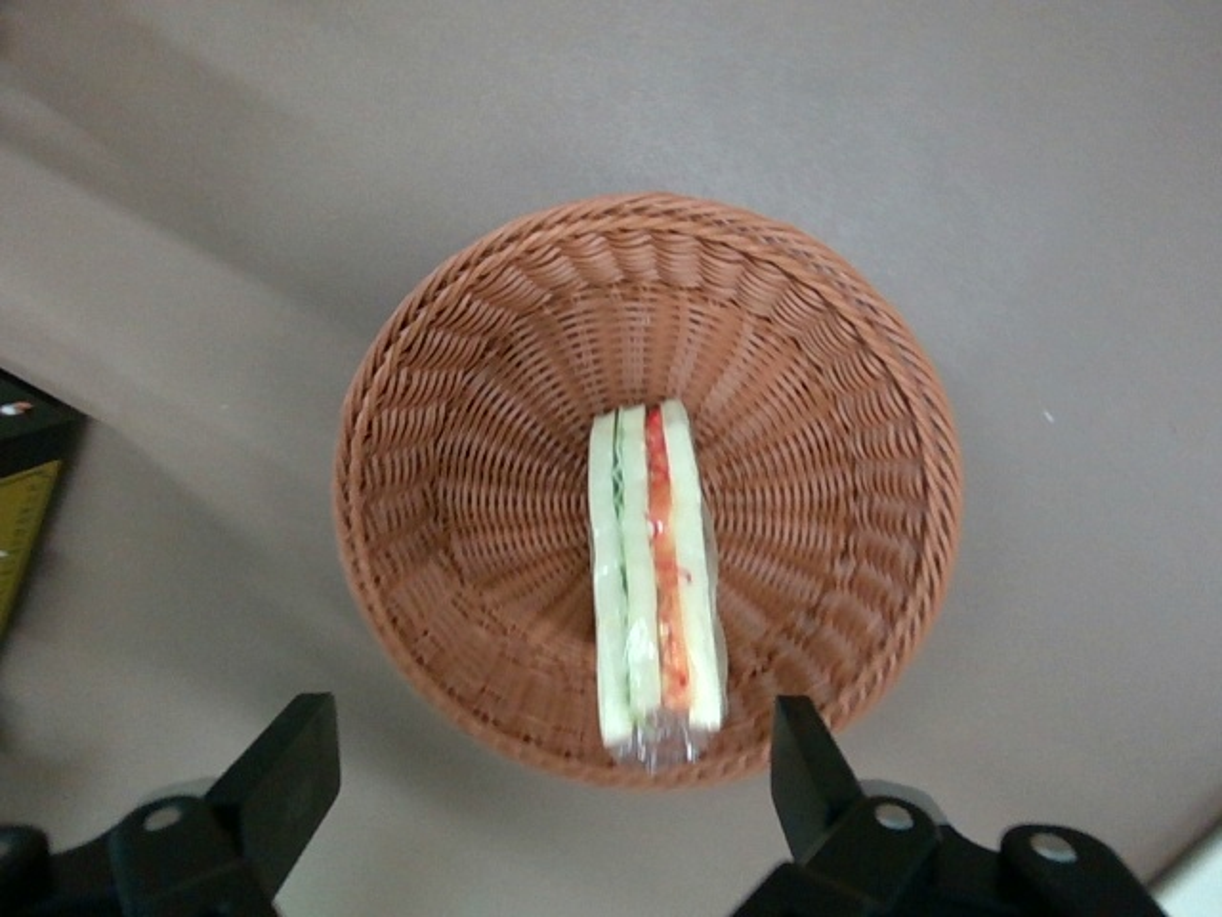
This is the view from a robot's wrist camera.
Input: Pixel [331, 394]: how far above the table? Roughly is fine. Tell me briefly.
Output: It's 0.00 m up.
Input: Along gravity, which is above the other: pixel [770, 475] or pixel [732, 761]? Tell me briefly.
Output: Pixel [732, 761] is higher.
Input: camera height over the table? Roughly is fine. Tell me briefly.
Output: It's 0.38 m up.
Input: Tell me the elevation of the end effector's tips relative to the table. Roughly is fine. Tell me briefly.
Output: The drop is 0.24 m.
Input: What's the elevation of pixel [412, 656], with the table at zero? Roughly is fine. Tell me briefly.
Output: It's 0.05 m up.
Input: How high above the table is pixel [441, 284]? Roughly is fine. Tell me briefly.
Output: Its height is 0.05 m.
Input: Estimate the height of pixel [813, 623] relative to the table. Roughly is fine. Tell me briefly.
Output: Its height is 0.02 m.
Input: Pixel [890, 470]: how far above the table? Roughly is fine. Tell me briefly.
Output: It's 0.03 m up.
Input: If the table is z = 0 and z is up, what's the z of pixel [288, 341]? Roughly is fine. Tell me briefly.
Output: It's 0.00 m up.
